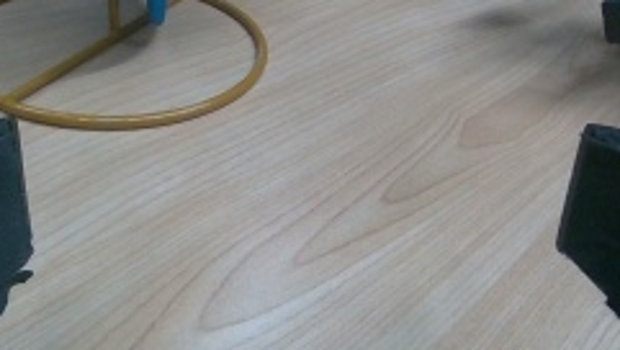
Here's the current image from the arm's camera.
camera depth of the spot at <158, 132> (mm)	223
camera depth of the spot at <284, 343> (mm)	160
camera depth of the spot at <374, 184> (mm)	222
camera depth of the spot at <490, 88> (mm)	303
